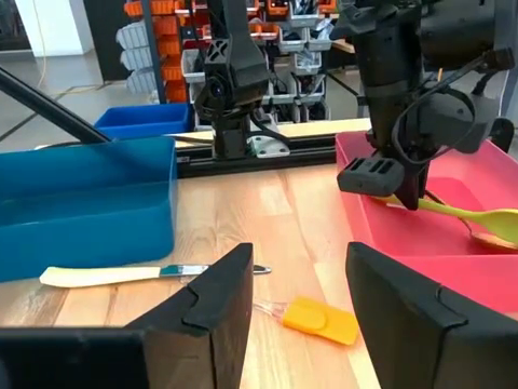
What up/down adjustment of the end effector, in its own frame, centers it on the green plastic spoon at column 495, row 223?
down 8.8 cm
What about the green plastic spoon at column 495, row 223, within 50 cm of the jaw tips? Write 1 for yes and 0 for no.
1
